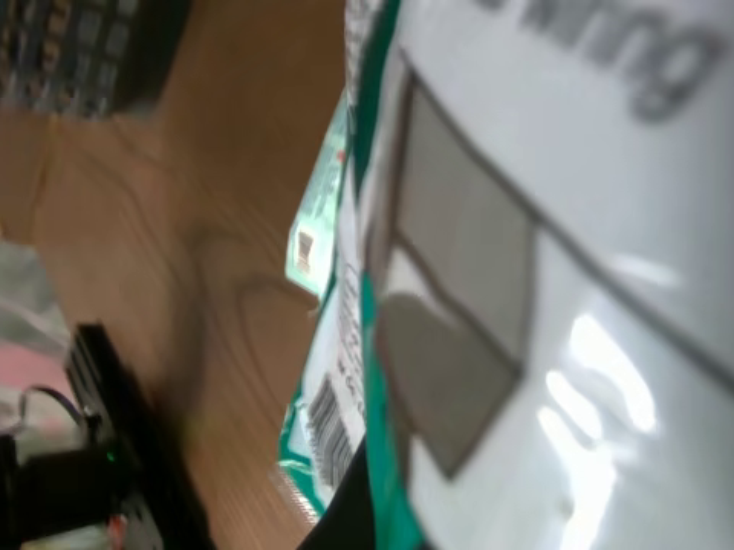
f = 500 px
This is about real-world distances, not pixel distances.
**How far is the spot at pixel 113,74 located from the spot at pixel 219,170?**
168 millimetres

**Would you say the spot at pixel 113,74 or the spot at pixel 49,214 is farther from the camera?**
the spot at pixel 49,214

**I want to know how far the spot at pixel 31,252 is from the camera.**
875 millimetres

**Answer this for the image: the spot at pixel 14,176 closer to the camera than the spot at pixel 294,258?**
no

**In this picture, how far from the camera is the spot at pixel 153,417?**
452 millimetres

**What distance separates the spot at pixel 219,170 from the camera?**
407 millimetres

